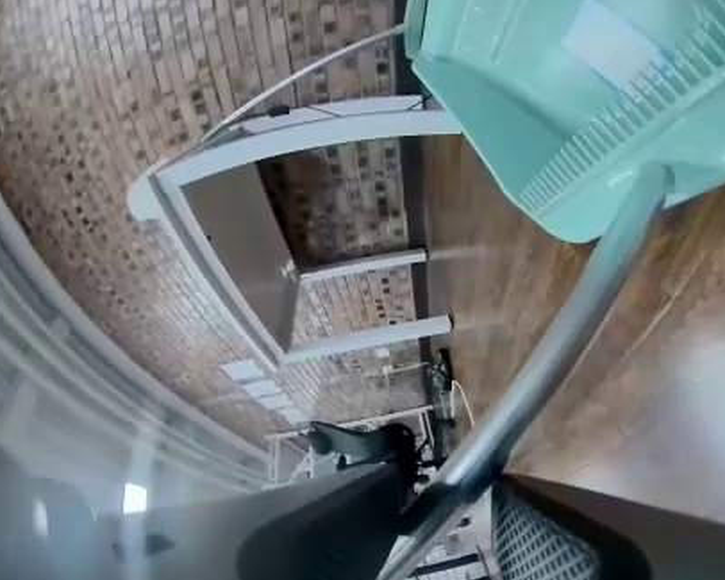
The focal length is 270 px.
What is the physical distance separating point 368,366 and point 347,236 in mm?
1134

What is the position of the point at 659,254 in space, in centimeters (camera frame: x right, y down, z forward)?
(21.3, -3.9, 12.3)

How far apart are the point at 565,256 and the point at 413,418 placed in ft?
9.439

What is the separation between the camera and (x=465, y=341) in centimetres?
83.2

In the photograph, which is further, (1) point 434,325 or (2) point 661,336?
(1) point 434,325

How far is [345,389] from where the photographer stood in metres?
2.291

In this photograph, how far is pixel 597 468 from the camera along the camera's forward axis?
0.190m

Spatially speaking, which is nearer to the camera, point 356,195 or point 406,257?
point 356,195

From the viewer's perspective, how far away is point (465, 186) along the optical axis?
23.93 inches

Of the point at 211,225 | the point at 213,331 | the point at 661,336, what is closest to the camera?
the point at 661,336

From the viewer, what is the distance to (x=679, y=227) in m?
0.103

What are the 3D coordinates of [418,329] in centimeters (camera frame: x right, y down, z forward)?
(21.6, 15.2, 103.1)

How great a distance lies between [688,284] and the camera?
0.321ft

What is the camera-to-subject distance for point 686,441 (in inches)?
3.30

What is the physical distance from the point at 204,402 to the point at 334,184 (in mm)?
2271

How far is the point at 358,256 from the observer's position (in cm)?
142.8

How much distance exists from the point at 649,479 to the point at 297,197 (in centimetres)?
137.0
